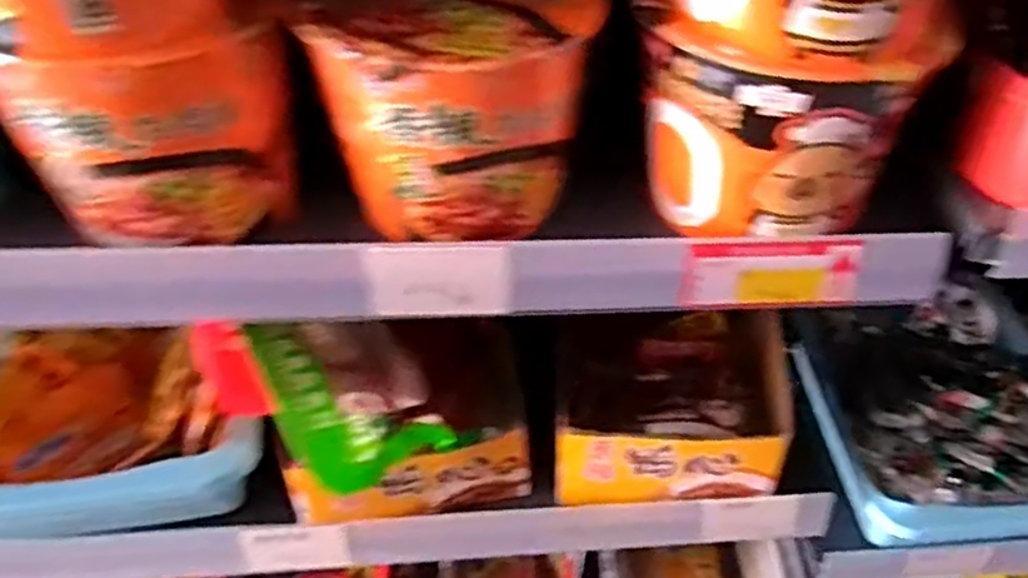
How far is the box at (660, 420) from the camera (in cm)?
59.0
